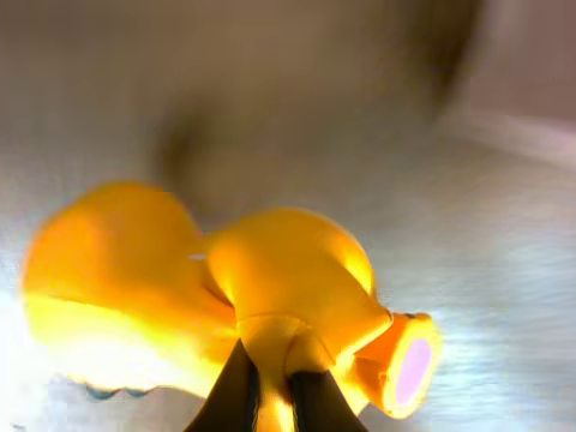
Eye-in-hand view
**Question:** Looking at this photo, what's the depth of the spot at pixel [12, 143]?
**Answer:** 6.8 inches

**Question:** what's the real distance the spot at pixel [310, 163] to the spot at pixel [433, 384]
**Answer:** 6.1 inches

**Question:** Of the spot at pixel [433, 384] and the spot at pixel [287, 180], which is a longer way from the camera?
**Answer:** the spot at pixel [433, 384]

**Question:** Please determine whether the spot at pixel [27, 328] is closer to the camera than the spot at pixel [378, 59]. Write 1 for yes and 0 for no.
**Answer:** 0

**Question:** Depth reading at the spot at pixel [539, 96]?
**Answer:** 7.3 inches

**Question:** What's the range from the camera to the spot at pixel [310, 163]?
**Answer:** 7.4 inches

